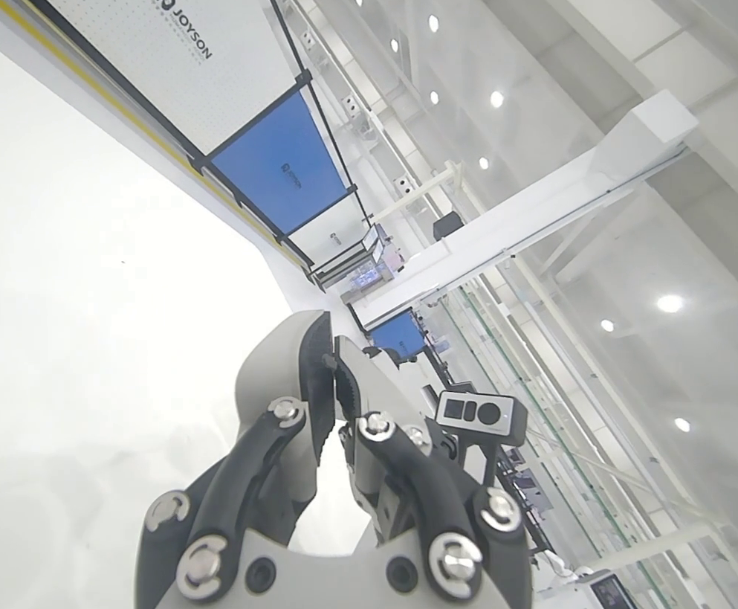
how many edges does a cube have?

a cube has 12 edges.

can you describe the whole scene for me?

a grey and black gripper reaches up from the bottom of the frame, with a large plain white area to its left. behind it, the room is tilted, with white and blue partition panels, a long white beam and lots of bright lights on the ceiling. a small grey and black device with a round dark lens sits just right of the gripper.

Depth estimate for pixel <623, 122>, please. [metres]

~2.36 meters

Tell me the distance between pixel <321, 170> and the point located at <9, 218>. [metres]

~2.86 meters

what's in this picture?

a tilted view from a robot gripper with its fingers nearly closed, looking out over a white surface into a bright indoor space with partition panels and ceiling lights.

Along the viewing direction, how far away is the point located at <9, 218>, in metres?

~0.20 meters

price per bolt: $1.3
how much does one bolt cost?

one bolt costs $1.3.

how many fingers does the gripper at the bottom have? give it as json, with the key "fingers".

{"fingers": 2}

